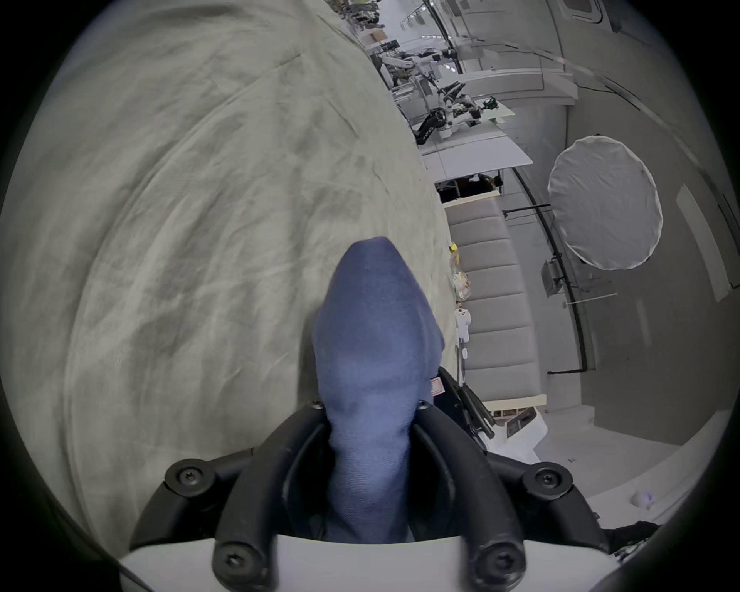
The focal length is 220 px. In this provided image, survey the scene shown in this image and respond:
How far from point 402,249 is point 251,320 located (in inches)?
9.51

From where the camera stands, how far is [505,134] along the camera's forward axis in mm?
2420

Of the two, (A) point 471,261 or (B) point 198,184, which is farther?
(A) point 471,261

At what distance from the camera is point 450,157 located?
271.5 cm

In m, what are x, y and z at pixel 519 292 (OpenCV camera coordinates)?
(0.711, -0.022, 0.891)

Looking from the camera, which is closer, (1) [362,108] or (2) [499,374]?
(1) [362,108]

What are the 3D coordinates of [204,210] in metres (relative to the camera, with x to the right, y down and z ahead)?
(-0.063, -0.033, 0.064)

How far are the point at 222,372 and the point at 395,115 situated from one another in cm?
77.1

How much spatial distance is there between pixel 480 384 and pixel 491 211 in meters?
0.94

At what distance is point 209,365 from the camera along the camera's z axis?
0.206ft

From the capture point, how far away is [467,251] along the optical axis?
1084 millimetres

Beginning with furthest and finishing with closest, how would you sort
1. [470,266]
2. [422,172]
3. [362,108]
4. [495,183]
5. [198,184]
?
[495,183] → [470,266] → [422,172] → [362,108] → [198,184]

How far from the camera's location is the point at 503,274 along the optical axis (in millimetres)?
955

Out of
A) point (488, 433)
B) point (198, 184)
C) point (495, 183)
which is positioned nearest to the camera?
point (198, 184)

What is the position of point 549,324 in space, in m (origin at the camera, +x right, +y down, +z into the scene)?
(5.435, 0.830, 5.177)

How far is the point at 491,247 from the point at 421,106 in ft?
13.19

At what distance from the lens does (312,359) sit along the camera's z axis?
0.368 ft

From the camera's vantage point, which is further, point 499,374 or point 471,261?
point 471,261

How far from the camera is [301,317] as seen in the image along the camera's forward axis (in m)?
0.11

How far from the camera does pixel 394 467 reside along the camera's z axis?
6.8cm

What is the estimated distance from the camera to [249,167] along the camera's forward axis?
0.271 feet

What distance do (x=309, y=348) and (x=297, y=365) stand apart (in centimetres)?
1.2

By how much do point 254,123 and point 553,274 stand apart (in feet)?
24.08
